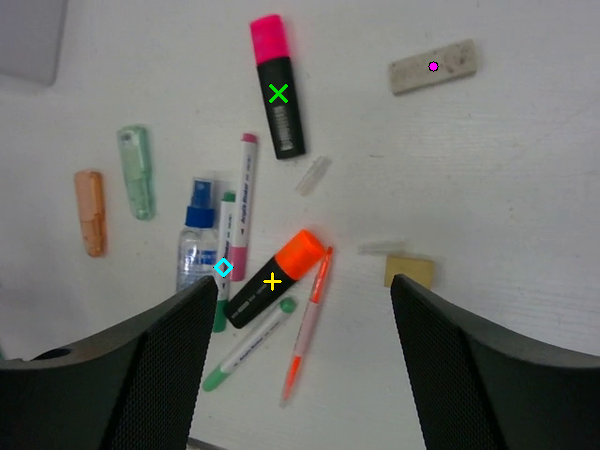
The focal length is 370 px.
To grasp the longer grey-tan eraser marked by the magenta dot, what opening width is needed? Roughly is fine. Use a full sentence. The true width of the longer grey-tan eraser marked by the magenta dot is 2 centimeters.
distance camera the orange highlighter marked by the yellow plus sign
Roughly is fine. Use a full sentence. The orange highlighter marked by the yellow plus sign has a depth from the camera of 29 centimeters.
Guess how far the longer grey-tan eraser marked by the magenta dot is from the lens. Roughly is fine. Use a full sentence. As far as I can tell, the longer grey-tan eraser marked by the magenta dot is 24 centimeters from the camera.
